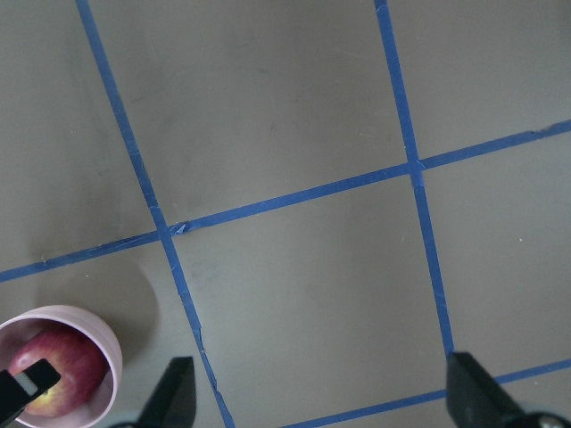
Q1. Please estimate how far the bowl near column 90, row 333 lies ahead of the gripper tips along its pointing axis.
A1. Approx. 18.4 cm

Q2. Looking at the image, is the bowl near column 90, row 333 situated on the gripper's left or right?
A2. Left

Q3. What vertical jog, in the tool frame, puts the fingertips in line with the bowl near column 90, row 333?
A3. Down 6.3 cm

